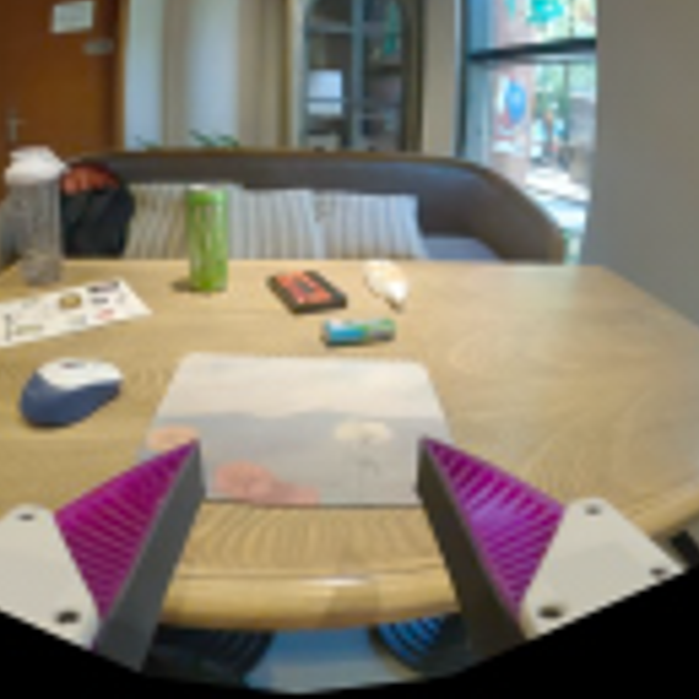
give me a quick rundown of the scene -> A wooden table holds a handful of small items, including a computer mouse, a green can-like cylinder and a mat with a flower picture. Behind it is a bench seat with striped cushions, with a window to the right. Two purple-ribbed gripper fingers reach in from the bottom.
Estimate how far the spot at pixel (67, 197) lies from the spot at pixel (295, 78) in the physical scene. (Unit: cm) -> 160 centimetres
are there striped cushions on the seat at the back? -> Yes, there are.
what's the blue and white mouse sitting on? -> It's sitting on the wooden table.
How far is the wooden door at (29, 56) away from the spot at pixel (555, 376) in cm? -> 356 centimetres
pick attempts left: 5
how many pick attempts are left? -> There are 5 pick attempts left.
